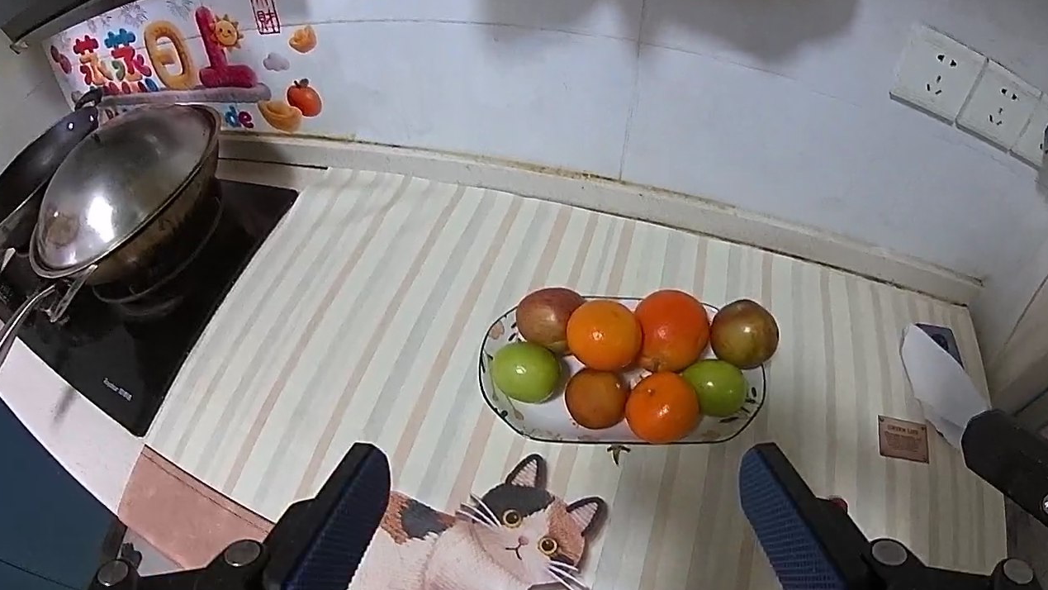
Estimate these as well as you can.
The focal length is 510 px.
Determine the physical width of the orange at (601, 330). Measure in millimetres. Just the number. 63
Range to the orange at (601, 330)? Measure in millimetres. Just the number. 414
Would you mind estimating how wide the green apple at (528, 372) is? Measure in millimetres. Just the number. 60
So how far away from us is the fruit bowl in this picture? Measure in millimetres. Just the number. 450
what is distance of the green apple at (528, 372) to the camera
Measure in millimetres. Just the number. 430
